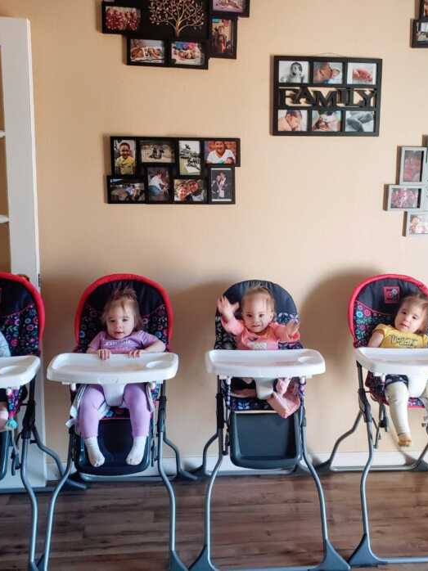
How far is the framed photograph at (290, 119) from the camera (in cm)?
277.0
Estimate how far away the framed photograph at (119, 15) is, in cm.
260.5
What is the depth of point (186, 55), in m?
2.676
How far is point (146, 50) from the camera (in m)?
2.650
